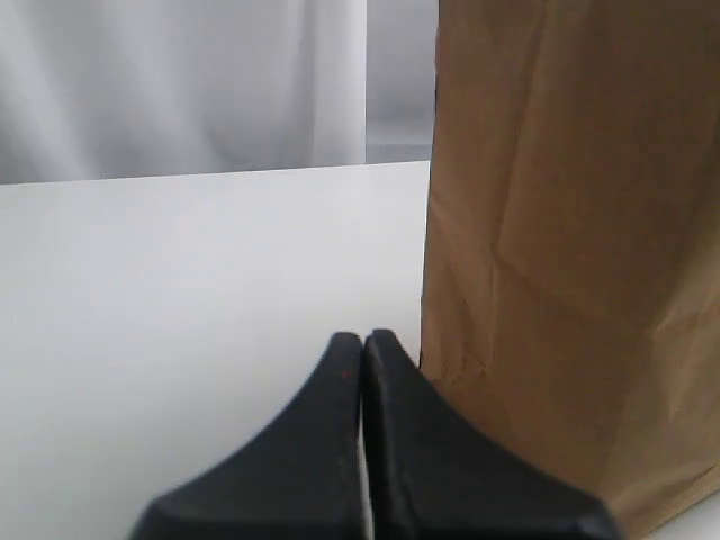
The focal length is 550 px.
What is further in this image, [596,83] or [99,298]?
[99,298]

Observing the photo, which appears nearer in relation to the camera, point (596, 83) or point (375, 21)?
point (596, 83)

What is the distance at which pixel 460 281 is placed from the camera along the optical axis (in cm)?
25.3

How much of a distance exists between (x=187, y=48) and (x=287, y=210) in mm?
222

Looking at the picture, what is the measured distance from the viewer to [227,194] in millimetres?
589

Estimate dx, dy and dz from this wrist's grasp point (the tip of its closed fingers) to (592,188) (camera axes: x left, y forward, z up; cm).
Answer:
(-7.0, 5.2, 4.9)

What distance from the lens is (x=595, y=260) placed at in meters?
0.18

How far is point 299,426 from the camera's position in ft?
0.26

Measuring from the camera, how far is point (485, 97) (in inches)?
8.20

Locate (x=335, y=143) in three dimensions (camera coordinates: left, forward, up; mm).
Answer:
(27, 677, 124)

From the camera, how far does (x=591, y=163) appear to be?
0.556 feet

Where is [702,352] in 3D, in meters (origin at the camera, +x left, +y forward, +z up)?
(-0.115, 0.187, -0.036)

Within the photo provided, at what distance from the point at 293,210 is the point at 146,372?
22.8 cm

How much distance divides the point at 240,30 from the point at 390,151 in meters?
0.23

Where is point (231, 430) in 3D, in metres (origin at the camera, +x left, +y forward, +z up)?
(0.076, 0.332, -0.111)

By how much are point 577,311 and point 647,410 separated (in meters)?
0.04

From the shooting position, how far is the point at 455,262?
254 millimetres

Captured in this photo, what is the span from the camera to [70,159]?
66.0 centimetres

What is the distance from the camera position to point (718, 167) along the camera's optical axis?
140 millimetres

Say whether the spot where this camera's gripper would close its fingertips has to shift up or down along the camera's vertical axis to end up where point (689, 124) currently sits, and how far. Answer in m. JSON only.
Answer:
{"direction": "up", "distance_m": 0.062}

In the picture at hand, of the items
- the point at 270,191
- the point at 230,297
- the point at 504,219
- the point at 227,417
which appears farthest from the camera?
the point at 270,191

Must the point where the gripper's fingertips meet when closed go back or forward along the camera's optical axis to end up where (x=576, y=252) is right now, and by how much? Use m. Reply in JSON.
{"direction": "forward", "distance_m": 0.063}

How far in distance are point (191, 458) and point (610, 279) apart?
0.824 feet

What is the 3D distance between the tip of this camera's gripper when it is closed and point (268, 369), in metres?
0.27

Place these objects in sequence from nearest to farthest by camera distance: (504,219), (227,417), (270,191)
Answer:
(504,219), (227,417), (270,191)

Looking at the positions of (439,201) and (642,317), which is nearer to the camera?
(642,317)

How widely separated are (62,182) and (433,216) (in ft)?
1.72
